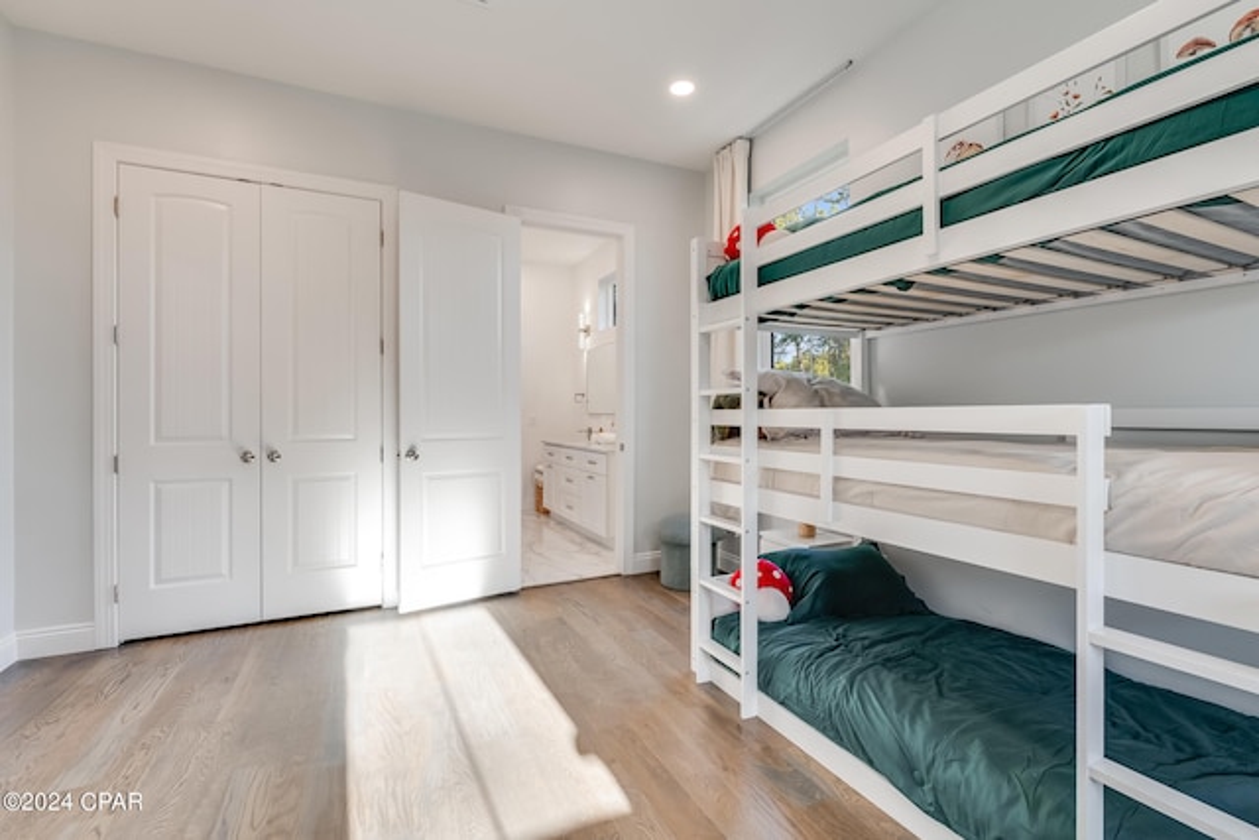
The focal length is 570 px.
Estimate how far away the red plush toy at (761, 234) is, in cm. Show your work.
Endpoints: (723, 255), (774, 222)
Physical size ≈ 23.4 cm
Apparent size = √((774 - 723)² + (255 - 222)²) = 61 px
Depth = focal length × physical size / apparent size = 570 × 23.4 / 61 = 218.7 cm
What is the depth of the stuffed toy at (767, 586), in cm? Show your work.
Endpoints: (713, 598), (793, 598)
Physical size ≈ 32.5 cm
Apparent size = 793 - 713 = 80 px
Depth = focal length × physical size / apparent size = 570 × 32.5 / 80 = 231.6 cm
